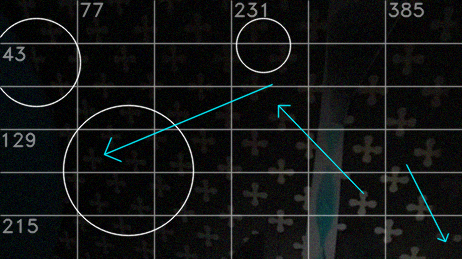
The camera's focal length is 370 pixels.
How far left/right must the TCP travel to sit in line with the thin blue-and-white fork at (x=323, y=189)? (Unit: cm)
I'd say 0.5 cm to the right.

